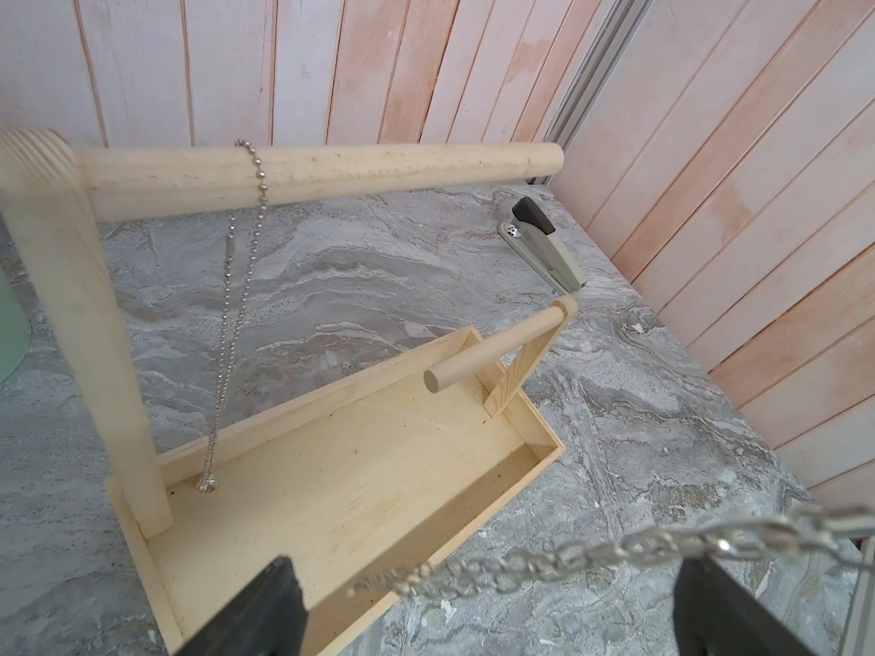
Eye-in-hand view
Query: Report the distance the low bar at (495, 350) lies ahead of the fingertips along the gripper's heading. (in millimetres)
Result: 175
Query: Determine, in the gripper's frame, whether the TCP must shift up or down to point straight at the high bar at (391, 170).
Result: up
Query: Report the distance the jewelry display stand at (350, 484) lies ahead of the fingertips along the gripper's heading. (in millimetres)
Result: 179
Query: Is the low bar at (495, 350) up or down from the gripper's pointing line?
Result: down
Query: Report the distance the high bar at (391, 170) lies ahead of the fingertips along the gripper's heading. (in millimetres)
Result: 115
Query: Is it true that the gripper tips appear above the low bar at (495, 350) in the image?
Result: no
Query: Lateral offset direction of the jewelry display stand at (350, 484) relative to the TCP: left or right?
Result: left
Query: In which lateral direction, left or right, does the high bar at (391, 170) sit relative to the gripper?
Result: left
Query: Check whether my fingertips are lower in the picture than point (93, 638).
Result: no
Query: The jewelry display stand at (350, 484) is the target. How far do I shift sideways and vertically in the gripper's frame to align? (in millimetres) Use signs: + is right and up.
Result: -105, -161
